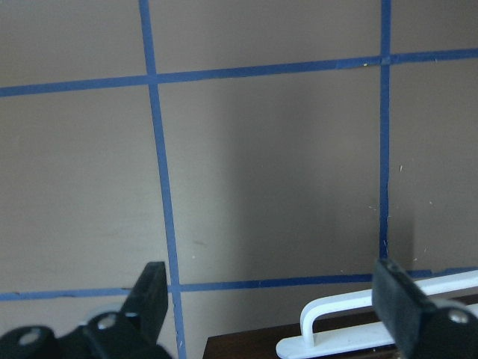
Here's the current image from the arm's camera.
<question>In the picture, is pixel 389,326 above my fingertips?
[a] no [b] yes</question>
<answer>[a]</answer>
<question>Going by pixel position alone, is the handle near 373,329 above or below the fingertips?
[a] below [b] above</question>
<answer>[a]</answer>
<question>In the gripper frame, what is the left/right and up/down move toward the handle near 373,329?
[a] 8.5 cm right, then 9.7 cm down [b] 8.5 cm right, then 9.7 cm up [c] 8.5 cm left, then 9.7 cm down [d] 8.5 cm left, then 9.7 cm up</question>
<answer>[a]</answer>
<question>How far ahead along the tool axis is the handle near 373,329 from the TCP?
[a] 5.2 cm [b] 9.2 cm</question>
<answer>[b]</answer>
